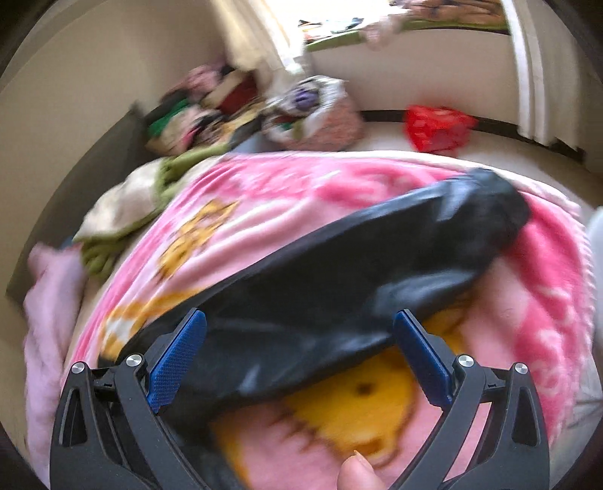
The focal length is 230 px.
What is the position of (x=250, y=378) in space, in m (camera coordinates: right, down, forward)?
(-0.037, 0.100, 0.152)

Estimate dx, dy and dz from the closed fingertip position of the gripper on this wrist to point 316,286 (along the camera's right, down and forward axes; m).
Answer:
(0.012, -0.004, 0.060)

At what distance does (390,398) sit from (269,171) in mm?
410

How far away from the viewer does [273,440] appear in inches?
5.32

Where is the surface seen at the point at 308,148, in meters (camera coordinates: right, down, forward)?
(0.048, -0.562, 1.236)

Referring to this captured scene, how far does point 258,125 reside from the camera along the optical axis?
1.40 metres

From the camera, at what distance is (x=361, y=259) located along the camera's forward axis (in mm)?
183

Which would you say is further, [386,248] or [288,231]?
[288,231]

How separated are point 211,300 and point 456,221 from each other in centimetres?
24.7

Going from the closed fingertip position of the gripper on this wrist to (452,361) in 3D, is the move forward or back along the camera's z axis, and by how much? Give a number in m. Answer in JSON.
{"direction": "back", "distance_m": 0.064}

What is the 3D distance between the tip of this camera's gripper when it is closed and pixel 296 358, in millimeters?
54

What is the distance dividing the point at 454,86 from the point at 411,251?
1335mm

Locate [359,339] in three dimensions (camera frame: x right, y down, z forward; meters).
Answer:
(0.042, 0.065, 0.151)

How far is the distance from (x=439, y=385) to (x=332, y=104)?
136.5 cm

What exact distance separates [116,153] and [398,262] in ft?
6.68

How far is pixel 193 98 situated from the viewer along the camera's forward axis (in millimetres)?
1225

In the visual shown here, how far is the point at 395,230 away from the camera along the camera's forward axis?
17.9 centimetres

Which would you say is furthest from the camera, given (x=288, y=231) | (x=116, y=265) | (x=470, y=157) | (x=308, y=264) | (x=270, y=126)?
(x=270, y=126)

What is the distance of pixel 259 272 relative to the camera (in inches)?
8.62

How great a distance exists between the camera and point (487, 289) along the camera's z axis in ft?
0.46

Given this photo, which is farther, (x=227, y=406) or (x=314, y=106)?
(x=314, y=106)

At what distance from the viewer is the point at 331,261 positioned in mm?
192

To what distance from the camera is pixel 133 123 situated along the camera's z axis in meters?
1.32

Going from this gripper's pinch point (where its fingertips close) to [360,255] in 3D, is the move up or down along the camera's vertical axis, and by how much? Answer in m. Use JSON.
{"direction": "up", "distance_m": 0.029}

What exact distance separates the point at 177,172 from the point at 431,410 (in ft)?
3.41

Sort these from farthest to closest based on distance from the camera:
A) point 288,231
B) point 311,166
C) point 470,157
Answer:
point 470,157 → point 311,166 → point 288,231

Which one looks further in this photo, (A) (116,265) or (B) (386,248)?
(A) (116,265)
